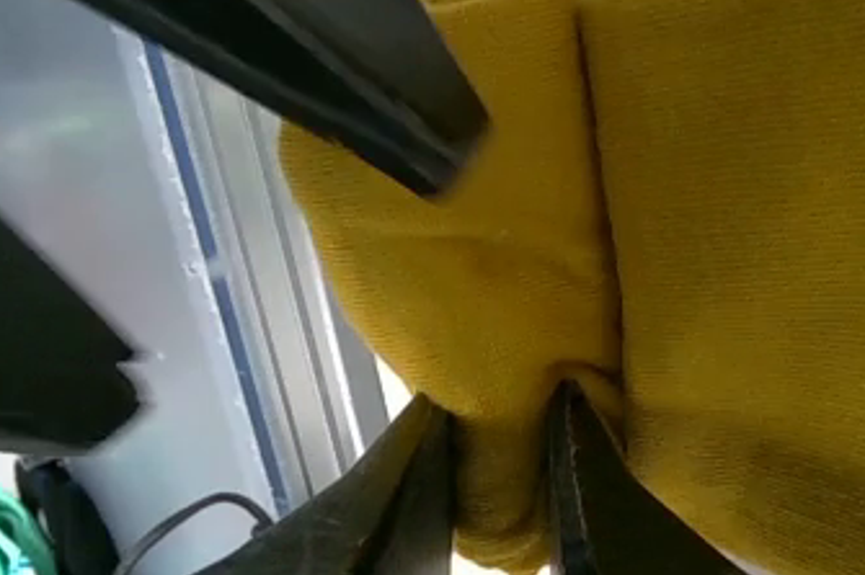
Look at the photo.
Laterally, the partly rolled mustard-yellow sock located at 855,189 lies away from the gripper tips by 3.7 cm right.
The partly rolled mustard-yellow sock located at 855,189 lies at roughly 10.2 cm from the camera.
